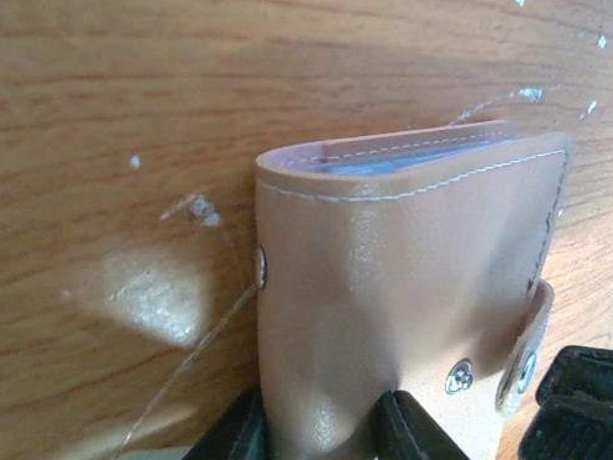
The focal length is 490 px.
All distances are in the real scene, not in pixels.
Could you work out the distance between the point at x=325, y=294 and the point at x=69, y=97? approximately 4.2 centimeters
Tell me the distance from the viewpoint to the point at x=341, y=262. approximately 6.9 centimeters
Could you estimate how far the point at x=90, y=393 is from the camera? approximately 7.3 centimeters
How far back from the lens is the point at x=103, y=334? approximately 7.2 centimeters
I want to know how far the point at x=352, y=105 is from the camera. approximately 8.7 centimeters
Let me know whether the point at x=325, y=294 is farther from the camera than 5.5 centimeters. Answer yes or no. yes
